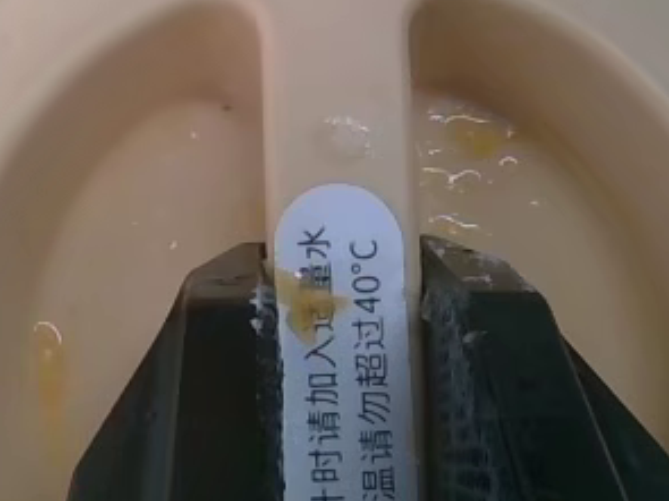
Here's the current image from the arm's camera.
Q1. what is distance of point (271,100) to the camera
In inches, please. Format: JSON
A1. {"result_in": 3.8}

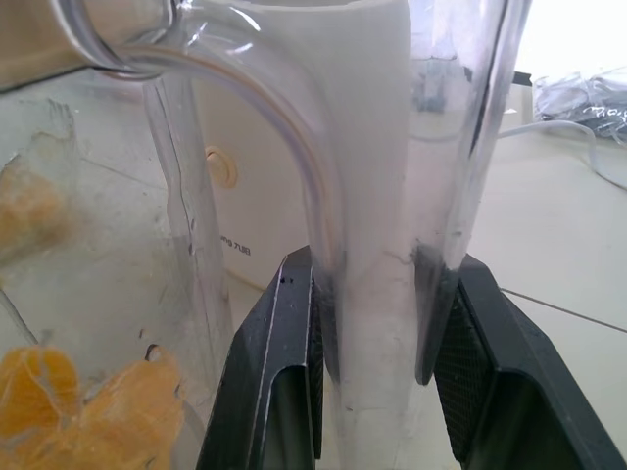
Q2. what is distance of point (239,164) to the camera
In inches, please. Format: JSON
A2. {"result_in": 6.0}

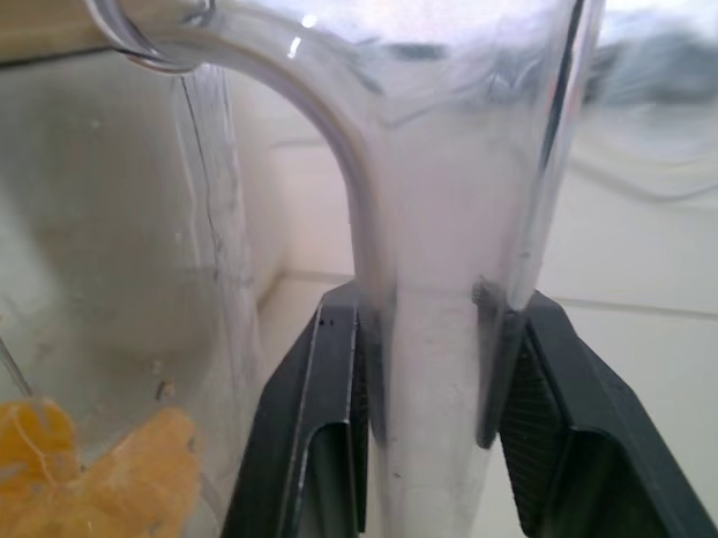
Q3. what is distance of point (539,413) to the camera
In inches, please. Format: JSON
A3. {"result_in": 2.5}

